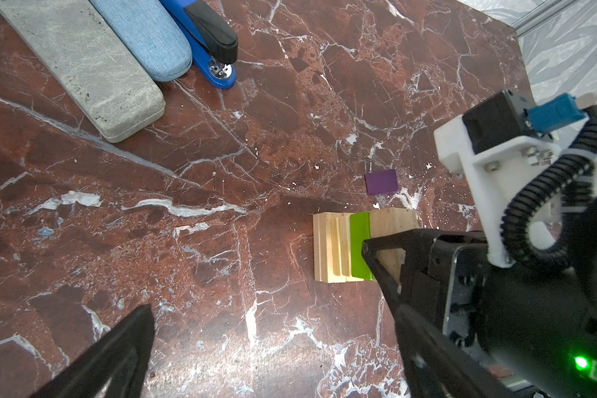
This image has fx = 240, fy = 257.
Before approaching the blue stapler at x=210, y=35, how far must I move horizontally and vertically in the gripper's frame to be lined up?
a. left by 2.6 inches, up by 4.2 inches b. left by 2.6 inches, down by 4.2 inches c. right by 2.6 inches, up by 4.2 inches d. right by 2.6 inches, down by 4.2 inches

a

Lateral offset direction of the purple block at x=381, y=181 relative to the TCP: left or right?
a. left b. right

b

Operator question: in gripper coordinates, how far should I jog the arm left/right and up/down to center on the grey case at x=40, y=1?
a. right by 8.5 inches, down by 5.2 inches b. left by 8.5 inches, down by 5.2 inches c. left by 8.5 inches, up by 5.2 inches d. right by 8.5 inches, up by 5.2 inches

c

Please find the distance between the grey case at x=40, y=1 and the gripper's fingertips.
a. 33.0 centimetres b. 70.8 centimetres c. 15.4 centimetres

a

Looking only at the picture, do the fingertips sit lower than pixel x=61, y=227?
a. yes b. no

a

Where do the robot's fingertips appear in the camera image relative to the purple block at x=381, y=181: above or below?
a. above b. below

b

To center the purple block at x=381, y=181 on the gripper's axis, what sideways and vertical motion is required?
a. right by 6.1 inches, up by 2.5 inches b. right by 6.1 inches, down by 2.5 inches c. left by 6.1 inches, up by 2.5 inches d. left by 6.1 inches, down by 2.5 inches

b

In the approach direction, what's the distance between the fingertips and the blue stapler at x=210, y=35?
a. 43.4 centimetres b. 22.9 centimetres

b

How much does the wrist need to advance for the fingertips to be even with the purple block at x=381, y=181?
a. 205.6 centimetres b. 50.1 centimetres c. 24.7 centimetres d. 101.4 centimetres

c

